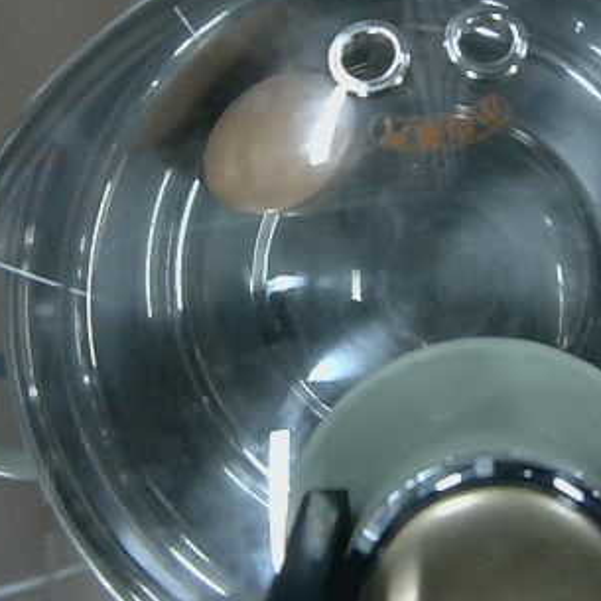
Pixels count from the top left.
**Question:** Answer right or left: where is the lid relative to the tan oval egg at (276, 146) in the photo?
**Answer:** Right.

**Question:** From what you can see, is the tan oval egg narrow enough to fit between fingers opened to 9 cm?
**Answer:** Yes.

